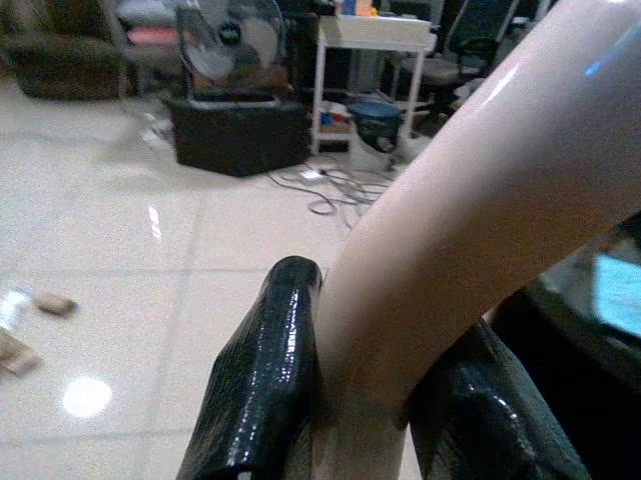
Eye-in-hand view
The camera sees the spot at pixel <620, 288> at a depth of 64.1 centimetres.
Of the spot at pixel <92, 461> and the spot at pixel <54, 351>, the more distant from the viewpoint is the spot at pixel <54, 351>.
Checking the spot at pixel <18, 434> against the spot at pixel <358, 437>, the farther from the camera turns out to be the spot at pixel <18, 434>.
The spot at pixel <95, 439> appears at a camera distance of 77.4 centimetres.
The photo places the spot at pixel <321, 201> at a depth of 162.5 centimetres.
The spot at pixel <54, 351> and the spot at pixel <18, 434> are 19.3 centimetres apart.
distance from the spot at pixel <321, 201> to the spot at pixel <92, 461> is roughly 112.2 centimetres
